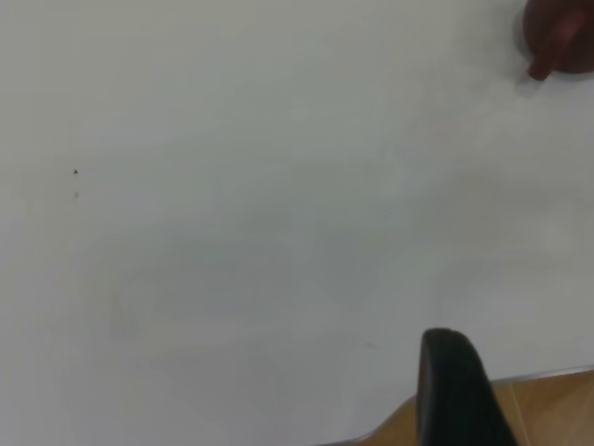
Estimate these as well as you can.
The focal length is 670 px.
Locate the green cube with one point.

not in frame

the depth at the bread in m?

not in the image

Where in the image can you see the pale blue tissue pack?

pale blue tissue pack not found

Point to the cup, then give the depth in m.

(583,29), 0.509 m

quick check: the spot at (155,282) or the spot at (424,386) closer to cam?

the spot at (424,386)

Please compute the straight-line distance between the spot at (186,214) and the spot at (472,165). (Unit: m)

0.230 m

